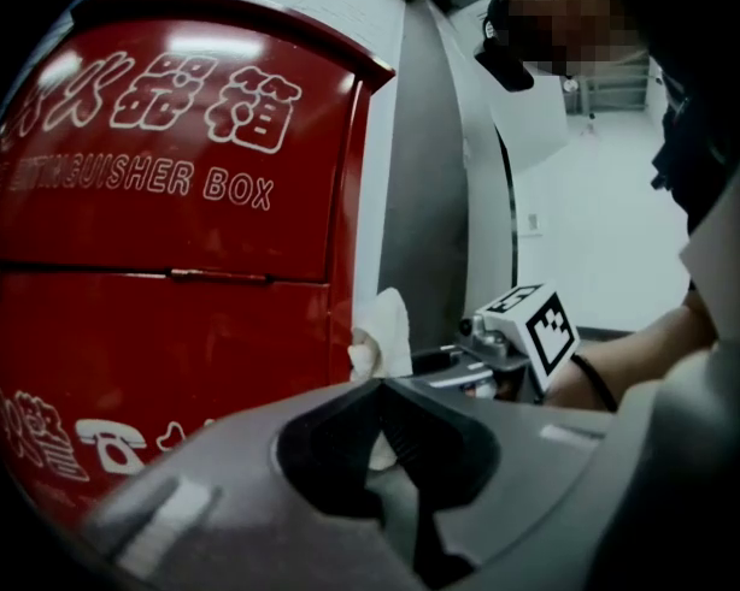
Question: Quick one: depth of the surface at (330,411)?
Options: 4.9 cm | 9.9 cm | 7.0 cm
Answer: 7.0 cm

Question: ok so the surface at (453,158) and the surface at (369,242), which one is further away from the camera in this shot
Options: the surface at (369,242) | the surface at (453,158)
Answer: the surface at (369,242)

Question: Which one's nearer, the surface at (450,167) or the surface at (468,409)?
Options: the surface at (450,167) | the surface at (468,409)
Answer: the surface at (468,409)

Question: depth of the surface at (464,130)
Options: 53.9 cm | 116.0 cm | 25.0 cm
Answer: 25.0 cm

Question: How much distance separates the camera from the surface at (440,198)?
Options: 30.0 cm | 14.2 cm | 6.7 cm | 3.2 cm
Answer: 30.0 cm

